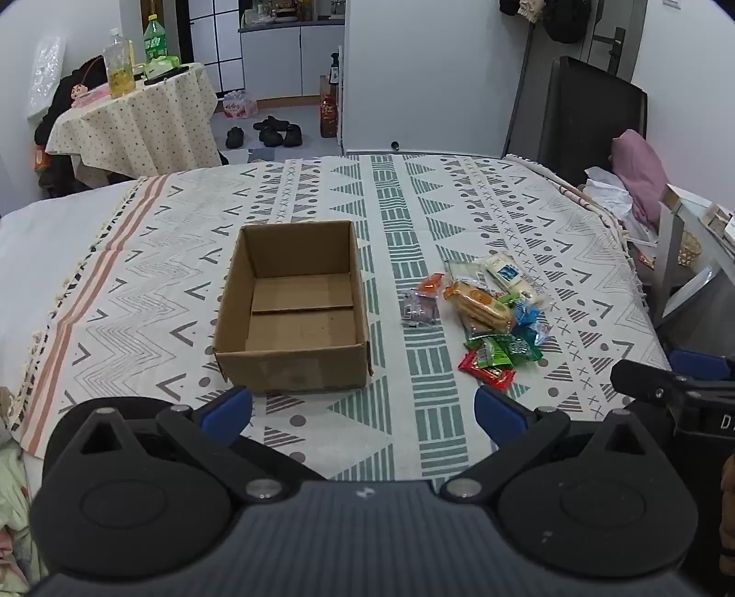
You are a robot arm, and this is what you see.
Prompt: Tell me: point (309,233) or point (262,30), which is nearer the camera?
Response: Point (309,233)

Prompt: Length of the straight line joining point (610,109) and point (309,233) in centimetres?
Response: 94.9 cm

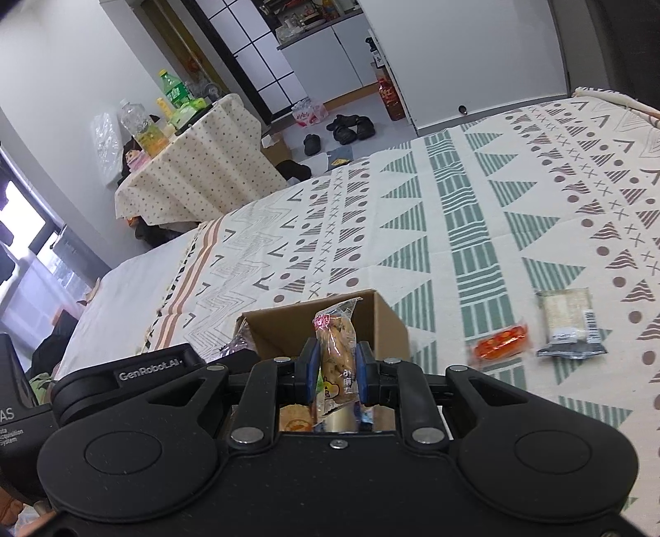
Prompt: Length of the straight line joining point (196,92) and point (268,106) in centimetres?
Response: 81.7 cm

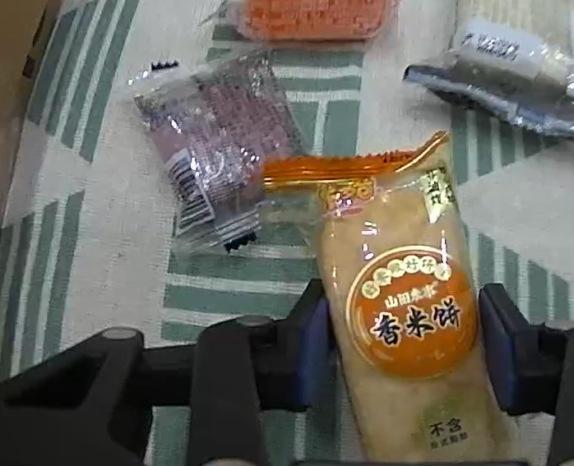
Prompt: Length of the straight line joining point (160,145) and point (103,24) in centimetres?
Response: 6.4 cm

